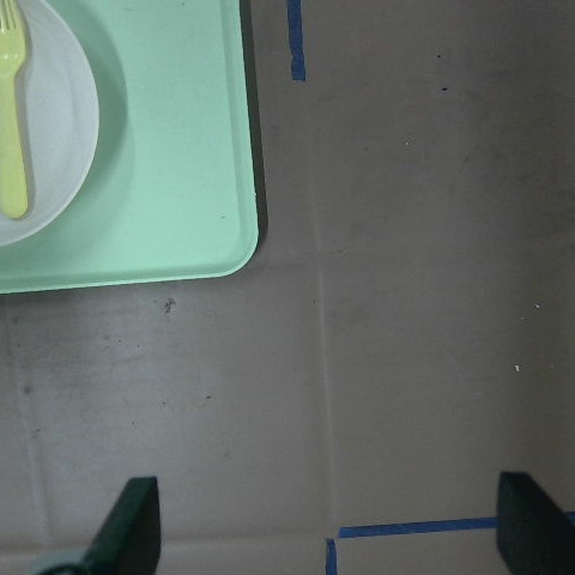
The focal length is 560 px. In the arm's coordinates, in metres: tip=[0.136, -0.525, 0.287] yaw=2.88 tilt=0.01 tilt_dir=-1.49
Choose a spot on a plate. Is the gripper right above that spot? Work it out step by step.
Plate: pixel (56, 89)
Spot straight below the gripper: (304, 329)
Offset right in the picture ≈ -0.180 m
Offset up in the picture ≈ 0.189 m
Picture right, in the arm's axes = (cos(yaw), sin(yaw)) = (cos(2.88), sin(2.88)) = (-0.966, 0.259)
Picture up, in the arm's axes = (-sin(yaw), cos(yaw)) = (-0.259, -0.966)
Move = offset right × picture right + offset up × picture up = -0.180 × (-0.966, 0.259) + 0.189 × (-0.259, -0.966) = (0.125, -0.229) m
Goal = tip + move = (0.136, -0.525) + (0.125, -0.229) = (0.261, -0.754) m
Distance to move = √(0.125² + (-0.229)²) = 0.261 m
Lined up (within 0.02 m)? 0.261 ≥ 0.02, so no
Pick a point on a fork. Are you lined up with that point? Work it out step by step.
Fork: pixel (8, 26)
Spot straight below the gripper: (304, 329)
Offset right in the picture ≈ -0.209 m
Offset up in the picture ≈ 0.231 m
Picture right, in the arm's axes = (cos(yaw), sin(yaw)) = (cos(2.88), sin(2.88)) = (-0.966, 0.259)
Picture up, in the arm's axes = (-sin(yaw), cos(yaw)) = (-0.259, -0.966)
Move = offset right × picture right + offset up × picture up = -0.209 × (-0.966, 0.259) + 0.231 × (-0.259, -0.966) = (0.142, -0.277) m
Goal = tip + move = (0.136, -0.525) + (0.142, -0.277) = (0.278, -0.802) m
Distance to move = √(0.142² + (-0.277)²) = 0.311 m
Lined up (within 0.02 m)? 0.311 ≥ 0.02, so no
